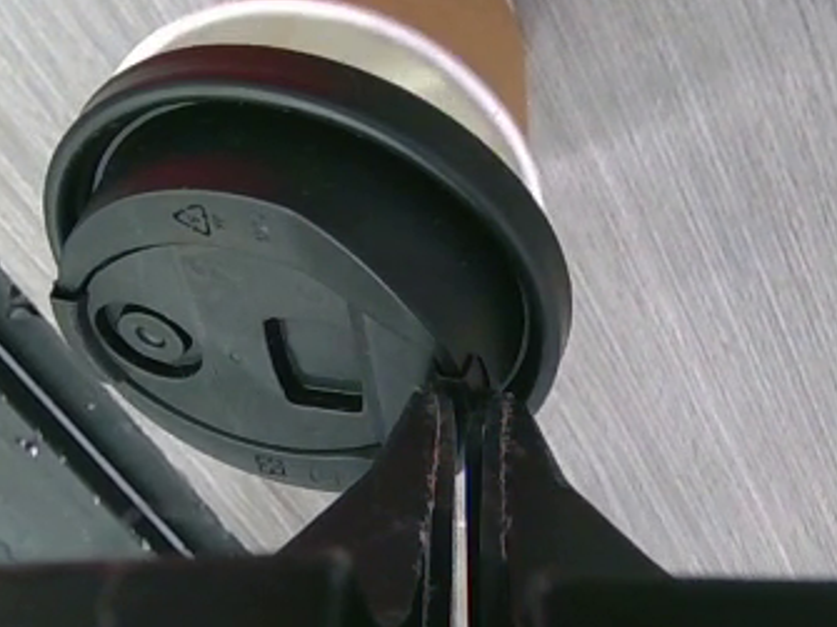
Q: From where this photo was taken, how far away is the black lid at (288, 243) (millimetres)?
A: About 138 millimetres.
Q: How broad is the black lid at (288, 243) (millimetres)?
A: Around 88 millimetres, I'd say.
